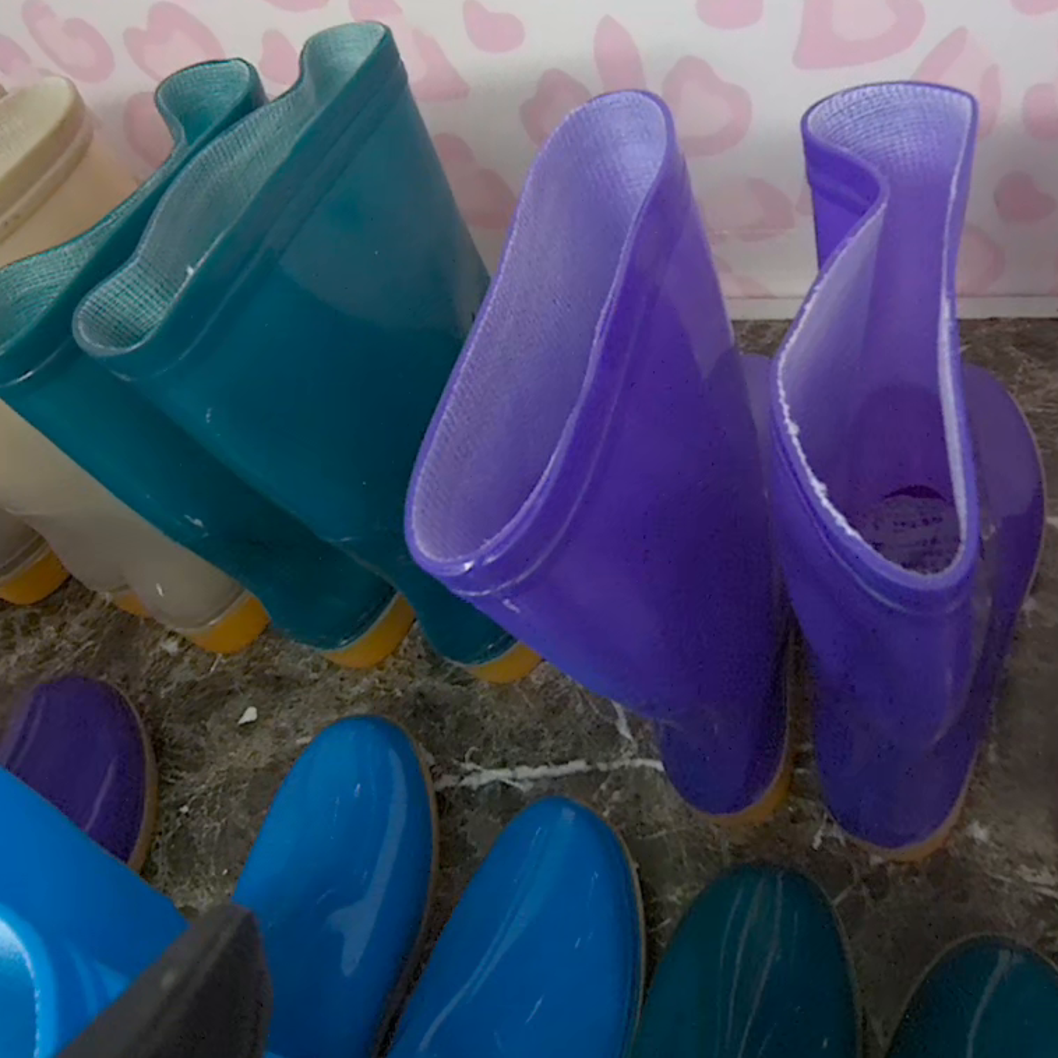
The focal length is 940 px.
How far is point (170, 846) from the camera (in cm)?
48.5
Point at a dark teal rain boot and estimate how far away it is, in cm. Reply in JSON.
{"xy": [289, 302], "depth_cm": 32.6}
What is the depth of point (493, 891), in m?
0.39
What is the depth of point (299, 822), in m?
0.43
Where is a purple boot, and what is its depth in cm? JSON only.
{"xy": [921, 599], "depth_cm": 18.6}
